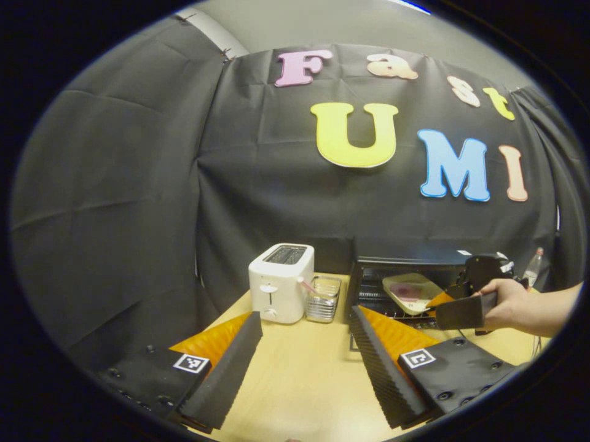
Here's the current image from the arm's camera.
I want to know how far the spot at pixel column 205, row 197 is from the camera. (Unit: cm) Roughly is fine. ~76 cm
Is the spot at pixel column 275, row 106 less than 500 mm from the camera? Nope
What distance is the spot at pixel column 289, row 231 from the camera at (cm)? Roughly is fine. ~77 cm
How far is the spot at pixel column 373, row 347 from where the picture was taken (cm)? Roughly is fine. ~8 cm
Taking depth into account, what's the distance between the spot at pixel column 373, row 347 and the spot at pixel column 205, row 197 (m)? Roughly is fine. ~0.82 m
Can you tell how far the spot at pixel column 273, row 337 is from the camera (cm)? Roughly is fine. ~39 cm
